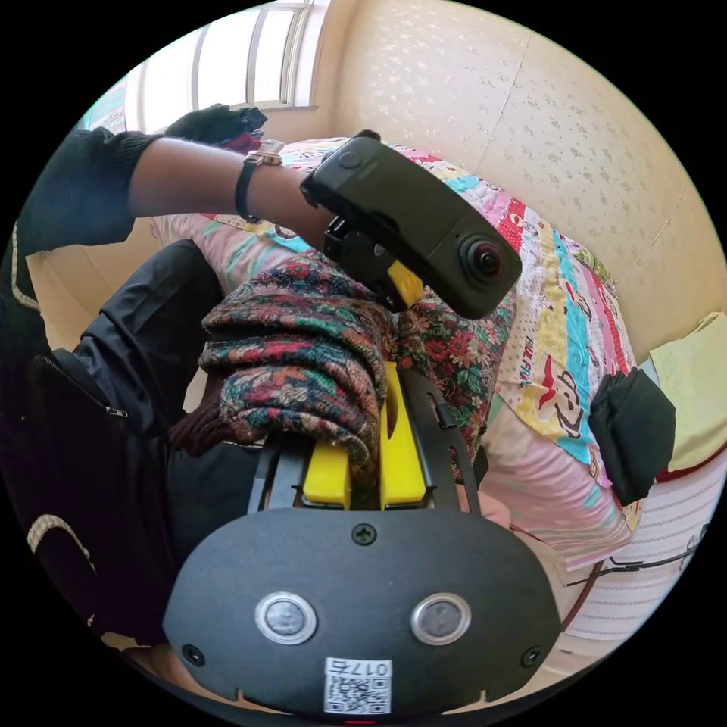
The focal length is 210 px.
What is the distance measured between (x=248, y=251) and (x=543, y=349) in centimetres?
67.4

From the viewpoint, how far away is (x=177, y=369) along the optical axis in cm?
34.0

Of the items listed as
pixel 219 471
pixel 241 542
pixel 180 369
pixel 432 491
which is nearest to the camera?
pixel 241 542

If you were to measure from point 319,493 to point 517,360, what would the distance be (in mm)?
404

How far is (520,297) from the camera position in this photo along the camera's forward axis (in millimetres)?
431

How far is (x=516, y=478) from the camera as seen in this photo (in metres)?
0.295

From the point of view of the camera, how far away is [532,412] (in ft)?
0.959

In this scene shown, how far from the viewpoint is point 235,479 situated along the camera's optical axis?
0.206 m

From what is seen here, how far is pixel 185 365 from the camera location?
1.198ft

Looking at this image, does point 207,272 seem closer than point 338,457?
No

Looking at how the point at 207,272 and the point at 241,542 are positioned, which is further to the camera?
the point at 207,272

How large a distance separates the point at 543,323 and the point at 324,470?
61.9 cm

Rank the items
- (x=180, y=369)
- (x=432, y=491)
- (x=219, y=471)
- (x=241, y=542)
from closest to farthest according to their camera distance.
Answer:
(x=241, y=542) < (x=432, y=491) < (x=219, y=471) < (x=180, y=369)

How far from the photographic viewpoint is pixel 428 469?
6.5cm

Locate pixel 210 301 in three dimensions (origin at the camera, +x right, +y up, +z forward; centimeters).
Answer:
(-37.4, 17.0, 42.6)

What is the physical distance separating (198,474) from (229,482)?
0.149 feet

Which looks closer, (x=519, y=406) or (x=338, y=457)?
(x=338, y=457)

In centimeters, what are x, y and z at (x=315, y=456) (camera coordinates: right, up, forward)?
(-1.6, -3.0, 6.9)

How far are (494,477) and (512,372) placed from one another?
194 millimetres

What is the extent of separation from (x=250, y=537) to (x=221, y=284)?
0.566 metres

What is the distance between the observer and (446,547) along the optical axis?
40 mm

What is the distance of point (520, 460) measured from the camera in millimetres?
285

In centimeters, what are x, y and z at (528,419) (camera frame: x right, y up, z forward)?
(27.9, -8.2, 28.6)
